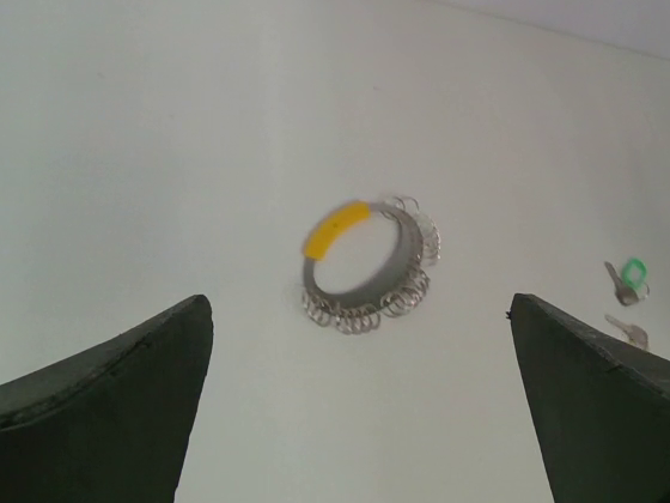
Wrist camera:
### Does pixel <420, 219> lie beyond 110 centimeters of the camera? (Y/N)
N

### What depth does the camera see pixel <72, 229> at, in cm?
39.7

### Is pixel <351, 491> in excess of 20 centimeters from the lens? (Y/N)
Y

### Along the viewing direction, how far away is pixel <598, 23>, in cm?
72.6

